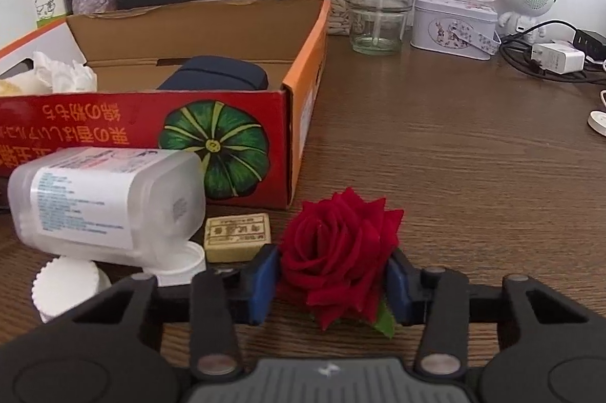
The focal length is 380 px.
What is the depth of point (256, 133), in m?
0.177
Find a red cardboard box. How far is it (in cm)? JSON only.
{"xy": [74, 126], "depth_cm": 17.6}
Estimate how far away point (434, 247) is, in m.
0.188
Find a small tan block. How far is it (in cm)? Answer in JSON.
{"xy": [237, 229], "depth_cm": 17.7}
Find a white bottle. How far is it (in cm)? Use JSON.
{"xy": [104, 197], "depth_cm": 12.5}
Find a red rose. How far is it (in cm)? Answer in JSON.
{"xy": [339, 248], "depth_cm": 12.4}
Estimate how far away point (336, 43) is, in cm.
45.8
